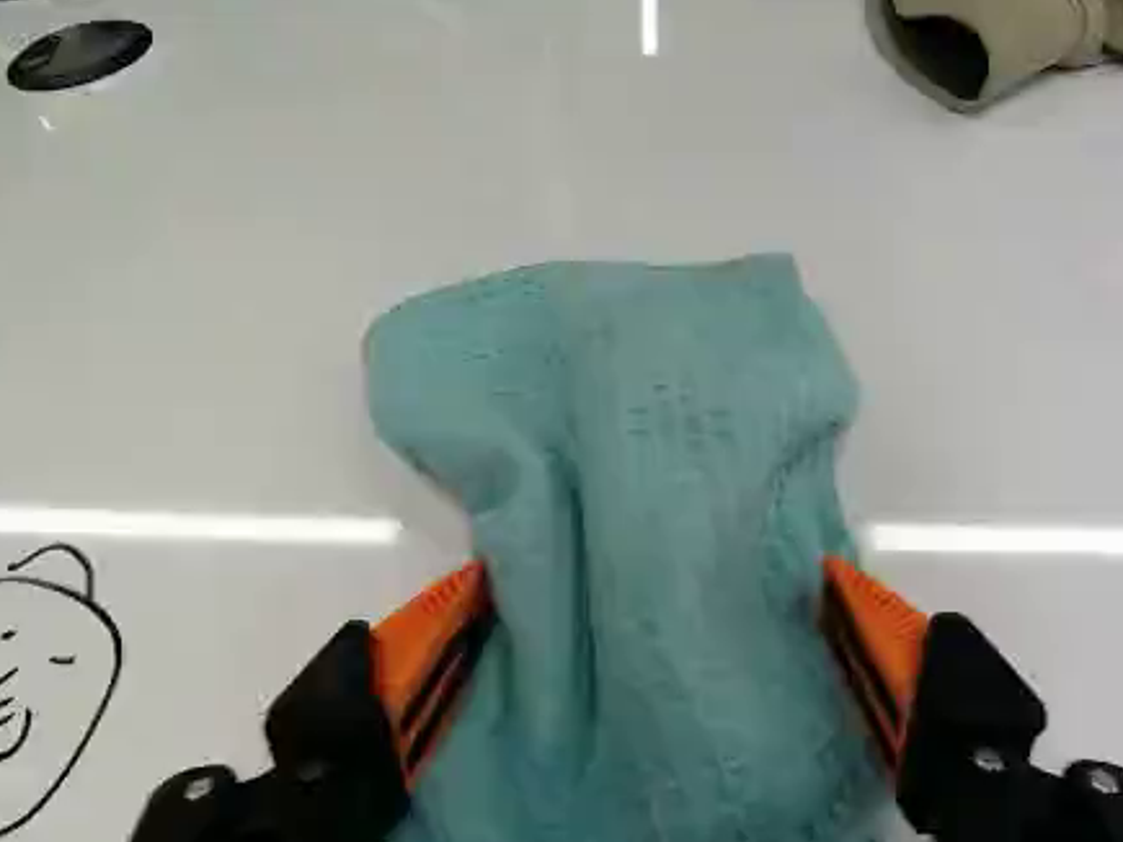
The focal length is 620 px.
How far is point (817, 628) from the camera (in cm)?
15.8
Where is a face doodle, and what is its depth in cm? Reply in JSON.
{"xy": [11, 659], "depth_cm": 18.6}
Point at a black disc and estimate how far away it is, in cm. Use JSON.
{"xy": [86, 52], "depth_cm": 38.2}
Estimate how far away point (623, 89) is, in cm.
35.5
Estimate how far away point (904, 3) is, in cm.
38.6
